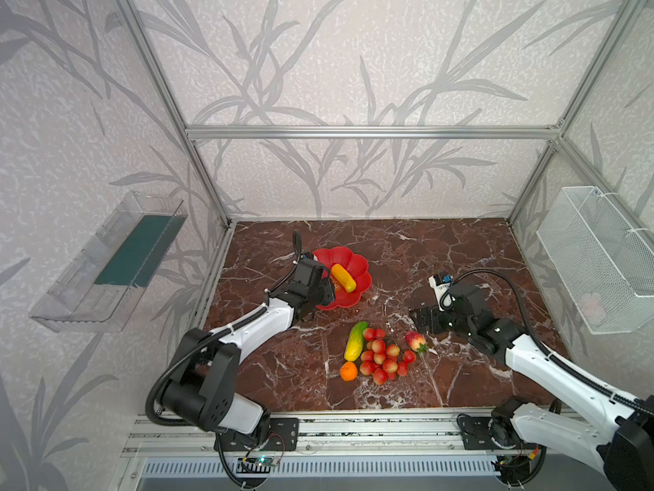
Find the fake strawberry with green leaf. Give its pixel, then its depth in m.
(416, 341), 0.866 m
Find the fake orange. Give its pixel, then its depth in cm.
(348, 371), 81.6 cm
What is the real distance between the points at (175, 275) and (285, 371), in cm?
46.5
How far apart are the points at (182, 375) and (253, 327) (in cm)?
12.4
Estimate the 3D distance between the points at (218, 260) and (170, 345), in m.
0.334
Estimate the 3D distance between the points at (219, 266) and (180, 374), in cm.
72.6
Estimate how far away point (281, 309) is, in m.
0.606
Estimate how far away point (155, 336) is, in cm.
85.5
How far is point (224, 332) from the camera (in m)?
0.491
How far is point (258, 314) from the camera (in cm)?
55.3
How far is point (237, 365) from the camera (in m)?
0.463
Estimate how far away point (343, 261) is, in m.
1.076
